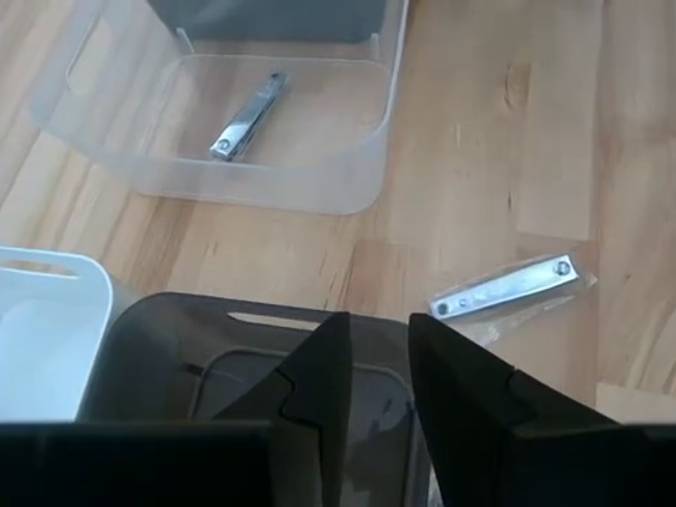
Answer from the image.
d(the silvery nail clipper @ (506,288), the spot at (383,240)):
0.076 metres
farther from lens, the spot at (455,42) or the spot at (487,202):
the spot at (455,42)
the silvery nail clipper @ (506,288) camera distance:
0.248 metres
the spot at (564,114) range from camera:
0.295 metres
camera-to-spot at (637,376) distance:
0.233 metres
